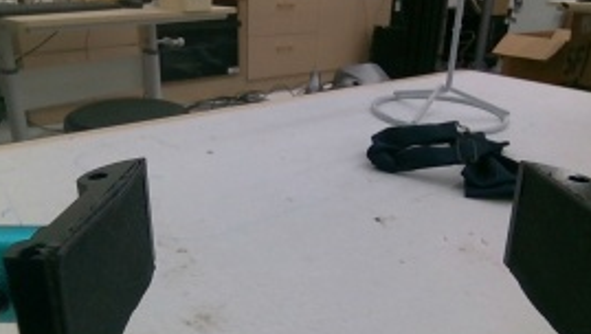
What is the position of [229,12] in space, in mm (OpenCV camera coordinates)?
(-239, -559, 1712)

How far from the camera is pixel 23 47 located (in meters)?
2.217

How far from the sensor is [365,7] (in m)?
3.366

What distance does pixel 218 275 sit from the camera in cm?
22.6

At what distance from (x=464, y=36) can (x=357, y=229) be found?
3.521 metres

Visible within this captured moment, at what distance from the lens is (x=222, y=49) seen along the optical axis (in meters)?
2.897

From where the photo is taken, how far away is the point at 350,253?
248 millimetres

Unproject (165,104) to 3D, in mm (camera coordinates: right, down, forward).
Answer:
(-363, -175, 1326)

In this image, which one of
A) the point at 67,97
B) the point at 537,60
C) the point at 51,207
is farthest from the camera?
the point at 537,60

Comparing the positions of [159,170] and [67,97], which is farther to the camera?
[67,97]

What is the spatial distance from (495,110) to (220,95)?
8.473ft

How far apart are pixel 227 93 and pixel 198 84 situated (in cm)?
20.3

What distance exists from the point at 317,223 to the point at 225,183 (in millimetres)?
78

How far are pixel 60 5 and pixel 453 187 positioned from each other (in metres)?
1.447

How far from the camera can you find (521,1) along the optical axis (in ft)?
11.995

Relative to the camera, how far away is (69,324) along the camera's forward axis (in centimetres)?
6.5

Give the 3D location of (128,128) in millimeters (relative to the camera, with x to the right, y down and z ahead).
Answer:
(-149, -34, 422)

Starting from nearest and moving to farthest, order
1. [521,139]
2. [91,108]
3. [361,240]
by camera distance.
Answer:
[361,240]
[521,139]
[91,108]

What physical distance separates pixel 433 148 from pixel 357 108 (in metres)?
0.178

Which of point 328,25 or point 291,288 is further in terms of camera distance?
point 328,25

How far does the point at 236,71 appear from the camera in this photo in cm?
297.3

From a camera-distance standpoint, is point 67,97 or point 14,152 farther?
point 67,97

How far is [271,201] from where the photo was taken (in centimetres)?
30.2
